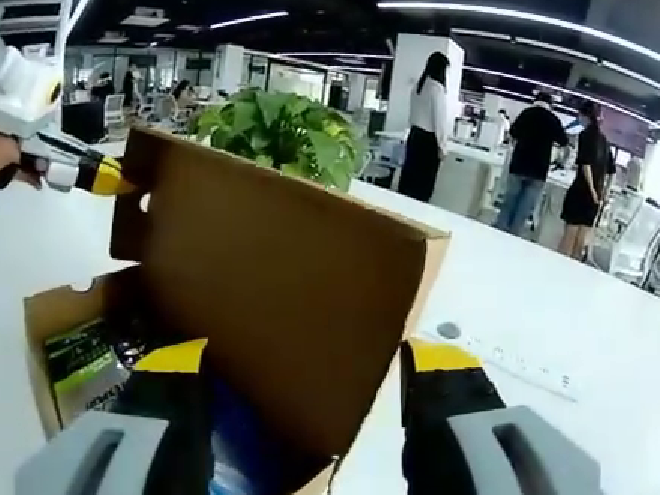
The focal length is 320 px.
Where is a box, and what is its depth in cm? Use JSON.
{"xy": [302, 282], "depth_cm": 17.5}
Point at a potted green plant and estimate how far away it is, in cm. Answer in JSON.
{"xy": [282, 129], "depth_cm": 58.9}
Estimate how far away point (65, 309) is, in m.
0.259
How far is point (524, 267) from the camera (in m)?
0.615
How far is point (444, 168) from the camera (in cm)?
280.7
